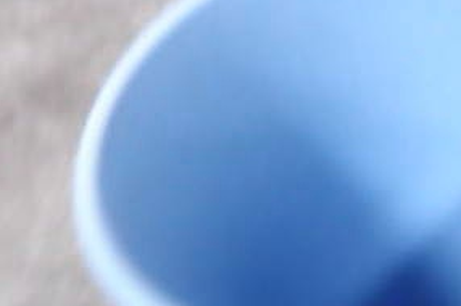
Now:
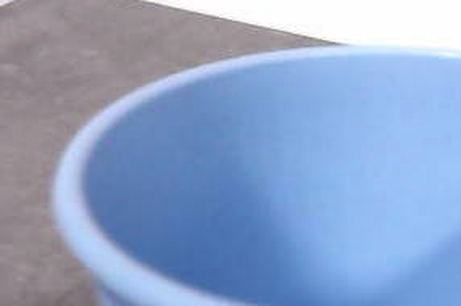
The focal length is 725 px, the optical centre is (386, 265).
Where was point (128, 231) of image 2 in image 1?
moved
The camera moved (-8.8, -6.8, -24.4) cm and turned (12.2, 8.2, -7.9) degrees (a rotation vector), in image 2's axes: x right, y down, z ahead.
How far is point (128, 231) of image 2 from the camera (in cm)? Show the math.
In image 1: it moved, so can't triangulate
Depth by eye ~ 9.2 cm
